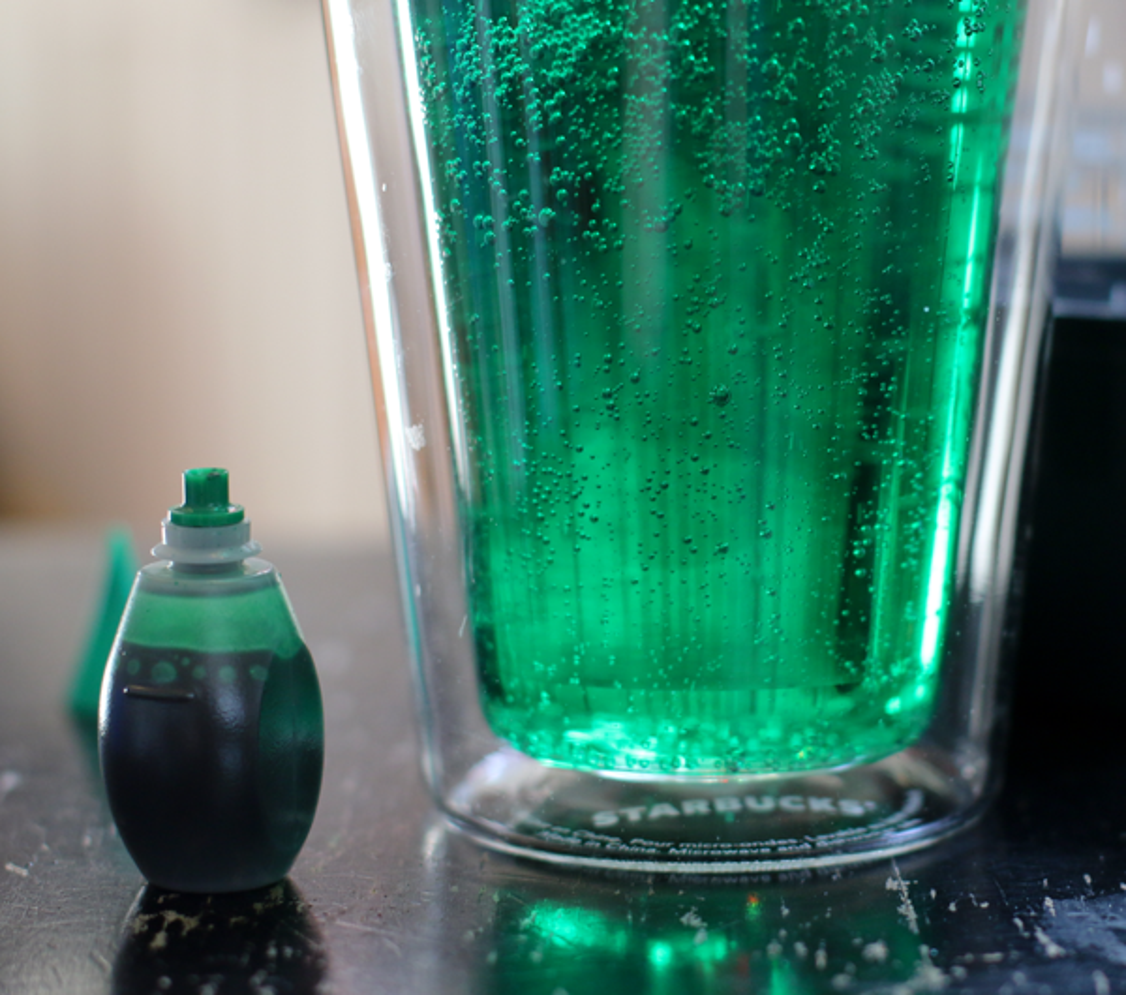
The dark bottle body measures 26 millimetres across.
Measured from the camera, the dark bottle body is 222 millimetres away.
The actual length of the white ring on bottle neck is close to 13 millimetres.
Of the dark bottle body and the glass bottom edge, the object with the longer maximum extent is the glass bottom edge.
